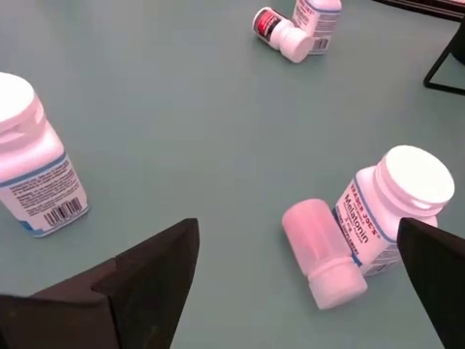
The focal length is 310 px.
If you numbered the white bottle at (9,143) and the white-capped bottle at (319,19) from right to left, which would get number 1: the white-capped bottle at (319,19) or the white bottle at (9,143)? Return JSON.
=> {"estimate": "the white-capped bottle"}
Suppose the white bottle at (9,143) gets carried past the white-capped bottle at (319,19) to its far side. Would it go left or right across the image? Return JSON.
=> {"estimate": "right"}
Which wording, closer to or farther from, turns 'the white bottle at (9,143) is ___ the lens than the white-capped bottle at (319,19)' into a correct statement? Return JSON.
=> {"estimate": "closer to"}
